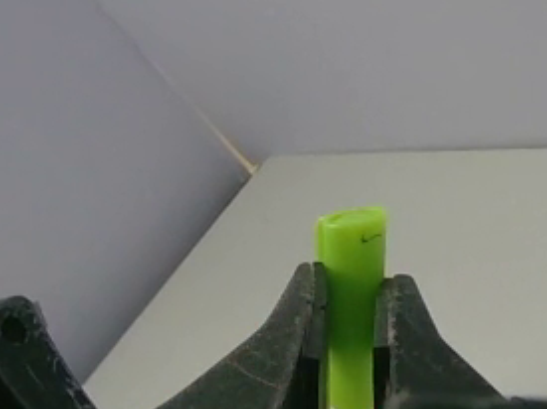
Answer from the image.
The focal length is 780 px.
Q: Judging from the image, how far is the spot at pixel (130,272) from the spot at pixel (301,390), in cm?
A: 83.7
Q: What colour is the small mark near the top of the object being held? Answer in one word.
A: Dark
Q: For this image, determine the depth of the point located at (355,288). In cm, please.
A: 14.2
Q: What's the range from the camera to the spot at pixel (516,278), in cm?
A: 54.3
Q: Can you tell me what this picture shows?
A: A dark gripper is holding an upright, bright lime-green object in front of a plain pale surface and greyish walls.
